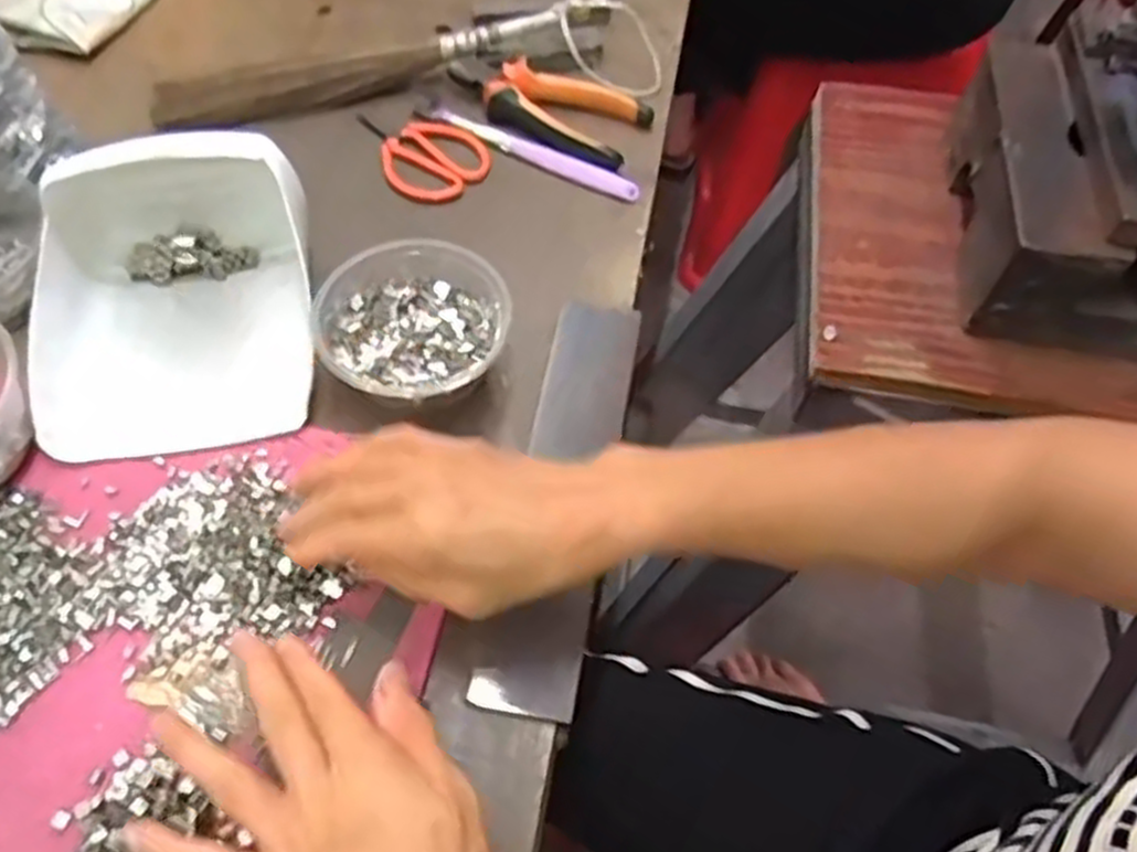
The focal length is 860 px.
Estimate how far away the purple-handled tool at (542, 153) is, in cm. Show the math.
Opposite edges: (424, 110), (640, 196)
True size across the view ≈ 16.4 cm
Apparent size = sqrt((640 - 424)^2 + (196 - 110)^2) = 232 px
Depth = focal length * true size / apparent size = 860 * 16.4 / 232 = 60.8 cm
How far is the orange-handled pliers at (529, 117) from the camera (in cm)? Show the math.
Opposite edges: (449, 68), (654, 115)
True size across the view ≈ 15.2 cm
Apparent size = sqrt((654 - 449)^2 + (115 - 68)^2) = 210 px
Depth = focal length * true size / apparent size = 860 * 15.2 / 210 = 62.2 cm
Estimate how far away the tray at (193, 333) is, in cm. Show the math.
Opposite edges: (174, 131), (174, 453)
True size across the view ≈ 18.1 cm
Apparent size = 453 - 131 = 322 px
Depth = focal length * true size / apparent size = 860 * 18.1 / 322 = 48.3 cm
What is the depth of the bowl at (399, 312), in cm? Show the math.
Opposite edges: (310, 317), (511, 317)
True size across the view ≈ 11.3 cm
Apparent size = 511 - 310 = 201 px
Depth = focal length * true size / apparent size = 860 * 11.3 / 201 = 48.3 cm
